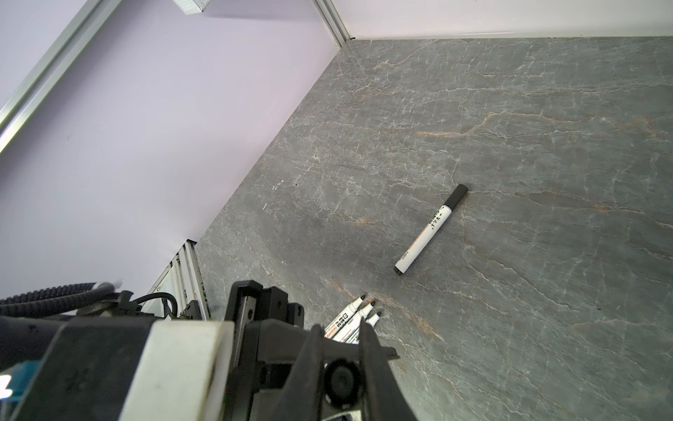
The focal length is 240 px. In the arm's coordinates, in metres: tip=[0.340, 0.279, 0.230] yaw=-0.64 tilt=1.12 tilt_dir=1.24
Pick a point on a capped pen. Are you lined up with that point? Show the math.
Capped pen: pixel (431, 229)
Going straight down, the gripper lands at: (448, 351)
Gap right in the image: about 0.013 m (measured parallel to the ground, though from here the point appears left of the landing spot)
Gap up in the image: about 0.125 m
Image right, in the arm's axes = (cos(yaw), sin(yaw)) = (cos(-0.64), sin(-0.64)) = (0.802, -0.597)
Image up, in the arm's axes = (-sin(yaw), cos(yaw)) = (0.597, 0.802)
Move = gap right * image right + gap up * image up = 0.013 * (0.802, -0.597) + 0.125 * (0.597, 0.802) = (0.085, 0.092) m
Target = tip + move = (0.340, 0.279) + (0.085, 0.092) = (0.425, 0.371) m
Length of the move = sqrt(0.085^2 + 0.092^2) = 0.125 m
Lined up (within 0.02 m)? 0.125 >= 0.02, so no
